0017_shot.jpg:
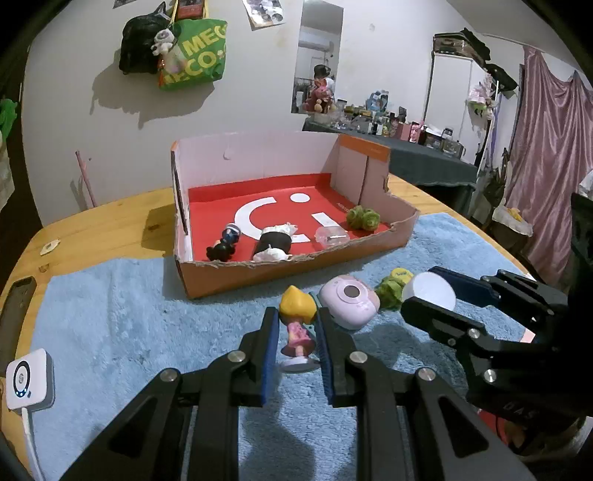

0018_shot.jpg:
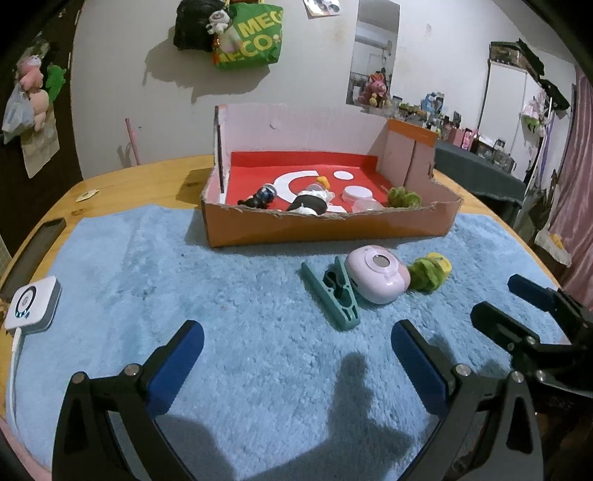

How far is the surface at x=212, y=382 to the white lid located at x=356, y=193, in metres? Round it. about 0.26 m
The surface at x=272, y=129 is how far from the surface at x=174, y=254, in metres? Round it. about 0.25 m
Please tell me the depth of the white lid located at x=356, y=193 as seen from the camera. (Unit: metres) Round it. about 0.27 m
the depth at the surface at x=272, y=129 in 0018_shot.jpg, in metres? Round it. about 0.31 m
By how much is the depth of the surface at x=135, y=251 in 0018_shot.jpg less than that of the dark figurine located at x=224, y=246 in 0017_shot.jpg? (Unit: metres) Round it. 0.05 m
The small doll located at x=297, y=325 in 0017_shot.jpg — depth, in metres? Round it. about 0.11 m
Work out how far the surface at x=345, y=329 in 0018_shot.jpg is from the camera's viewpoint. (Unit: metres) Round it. about 0.14 m
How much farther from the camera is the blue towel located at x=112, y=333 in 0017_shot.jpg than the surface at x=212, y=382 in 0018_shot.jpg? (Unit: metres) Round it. 0.03 m
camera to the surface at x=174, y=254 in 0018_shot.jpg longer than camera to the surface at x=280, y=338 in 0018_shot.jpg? yes
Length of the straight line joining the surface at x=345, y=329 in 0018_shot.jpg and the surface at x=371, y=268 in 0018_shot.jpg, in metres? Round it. about 0.05 m
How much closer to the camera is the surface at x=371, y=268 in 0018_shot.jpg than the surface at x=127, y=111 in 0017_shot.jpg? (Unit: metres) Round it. 0.59 m
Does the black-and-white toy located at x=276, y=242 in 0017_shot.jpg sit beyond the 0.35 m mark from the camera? no
